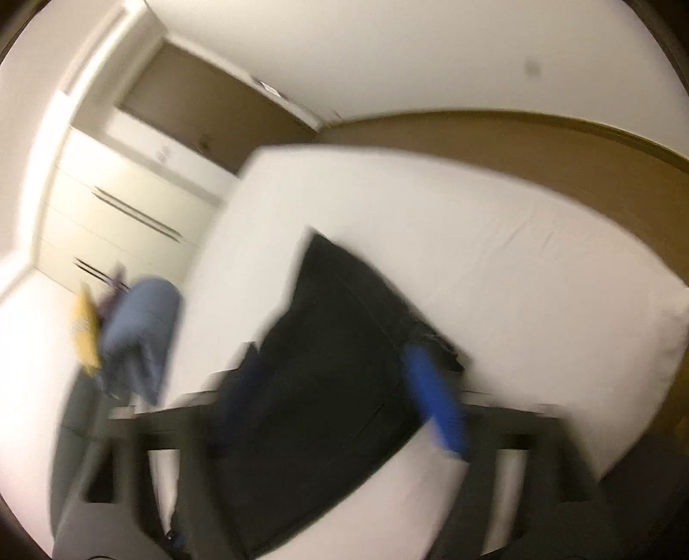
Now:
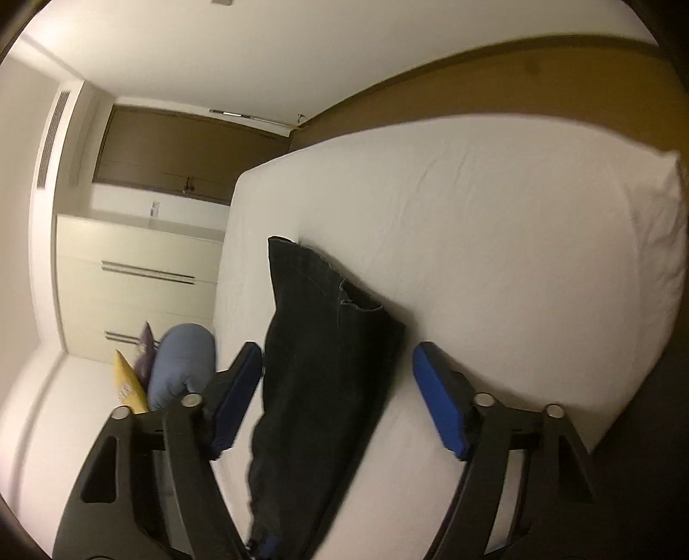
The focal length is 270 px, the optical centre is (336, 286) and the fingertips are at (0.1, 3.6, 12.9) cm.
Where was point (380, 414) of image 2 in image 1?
[408, 438]
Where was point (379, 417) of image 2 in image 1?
[406, 440]
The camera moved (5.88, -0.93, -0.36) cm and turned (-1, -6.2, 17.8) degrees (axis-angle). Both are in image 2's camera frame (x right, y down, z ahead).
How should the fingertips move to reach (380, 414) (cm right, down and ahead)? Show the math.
Match in image 1: (408, 438)
Lens distortion: too large to triangulate
Estimated depth ≈ 13.4 cm
Right of the camera ≈ 2.4 cm
Down from the camera ≈ 7.0 cm
From the fingertips = (right, down, depth) − fingertips = (2.4, 7.0, 13.4) − (0.1, 3.6, 12.9) = (2.3, 3.4, 0.5) cm
Is that point where the fingertips would close? no
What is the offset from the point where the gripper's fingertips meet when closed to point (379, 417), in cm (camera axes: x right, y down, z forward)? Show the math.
Match in image 1: (406, 440)
Lens distortion: too large to triangulate
Estimated depth ≈ 13.4 cm
Right of the camera ≈ 2.3 cm
Down from the camera ≈ 7.2 cm
From the fingertips = (right, down, depth) − fingertips = (2.3, 7.2, 13.4) − (0.1, 3.6, 12.9) = (2.2, 3.6, 0.5) cm
Is that point where the fingertips would close? no
